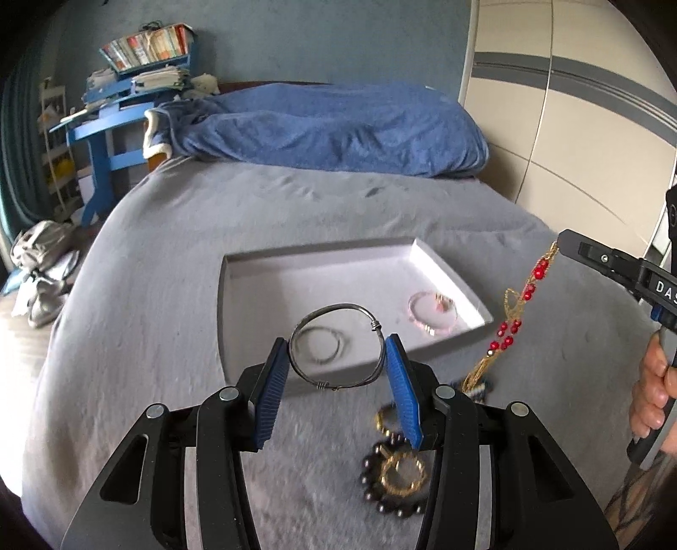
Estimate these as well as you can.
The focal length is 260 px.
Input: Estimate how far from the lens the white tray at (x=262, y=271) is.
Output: around 33.9 centimetres
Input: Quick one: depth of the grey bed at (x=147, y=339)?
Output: around 22.6 centimetres
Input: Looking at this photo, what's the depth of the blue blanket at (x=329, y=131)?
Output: around 83.5 centimetres
